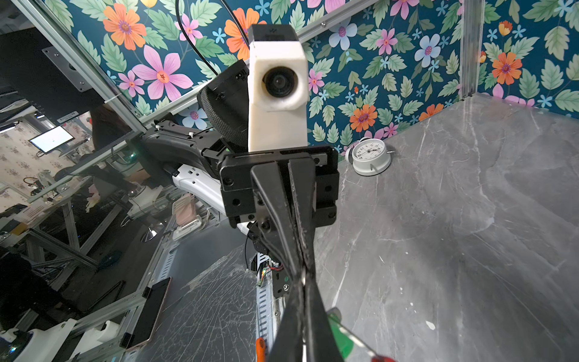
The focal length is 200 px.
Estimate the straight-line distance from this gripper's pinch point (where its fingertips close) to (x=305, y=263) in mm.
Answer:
11

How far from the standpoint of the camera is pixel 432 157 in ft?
1.872

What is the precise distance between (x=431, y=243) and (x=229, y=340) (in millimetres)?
465

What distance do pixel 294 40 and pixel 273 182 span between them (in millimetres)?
83

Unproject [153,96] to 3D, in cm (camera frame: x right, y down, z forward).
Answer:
(-43.1, -21.0, 58.2)

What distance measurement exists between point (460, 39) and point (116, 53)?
3.293 ft

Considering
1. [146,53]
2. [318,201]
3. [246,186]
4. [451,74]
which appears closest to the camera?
[246,186]

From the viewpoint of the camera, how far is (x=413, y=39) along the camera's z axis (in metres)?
0.636

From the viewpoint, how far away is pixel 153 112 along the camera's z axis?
59.6 centimetres

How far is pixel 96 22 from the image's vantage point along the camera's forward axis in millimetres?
484

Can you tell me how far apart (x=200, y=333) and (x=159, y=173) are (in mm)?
359

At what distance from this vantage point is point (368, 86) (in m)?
0.688

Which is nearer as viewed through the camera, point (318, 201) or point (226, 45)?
point (318, 201)

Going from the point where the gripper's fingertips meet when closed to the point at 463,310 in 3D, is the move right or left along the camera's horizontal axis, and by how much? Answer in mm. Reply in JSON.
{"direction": "right", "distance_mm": 254}

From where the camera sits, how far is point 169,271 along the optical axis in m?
0.679

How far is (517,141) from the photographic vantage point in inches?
19.51

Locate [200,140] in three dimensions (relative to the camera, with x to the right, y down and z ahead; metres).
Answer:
(-0.158, -0.049, 0.313)

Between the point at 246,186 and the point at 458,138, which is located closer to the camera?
the point at 246,186

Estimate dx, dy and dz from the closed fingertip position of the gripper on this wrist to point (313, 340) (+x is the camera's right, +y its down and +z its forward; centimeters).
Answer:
(0.4, -0.4, -3.4)

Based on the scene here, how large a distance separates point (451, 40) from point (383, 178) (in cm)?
49.0

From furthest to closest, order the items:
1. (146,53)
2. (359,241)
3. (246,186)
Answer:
(146,53) > (359,241) > (246,186)

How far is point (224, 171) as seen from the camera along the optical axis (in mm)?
153

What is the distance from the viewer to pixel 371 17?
0.588 m

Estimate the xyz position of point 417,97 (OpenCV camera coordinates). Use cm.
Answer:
(41.0, -26.2, 73.8)

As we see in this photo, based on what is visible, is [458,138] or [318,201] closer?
[318,201]

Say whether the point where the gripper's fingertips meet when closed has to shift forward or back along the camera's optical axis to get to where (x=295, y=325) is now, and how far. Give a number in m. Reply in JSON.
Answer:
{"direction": "back", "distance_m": 0.028}

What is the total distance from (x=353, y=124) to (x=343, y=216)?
34.7 cm
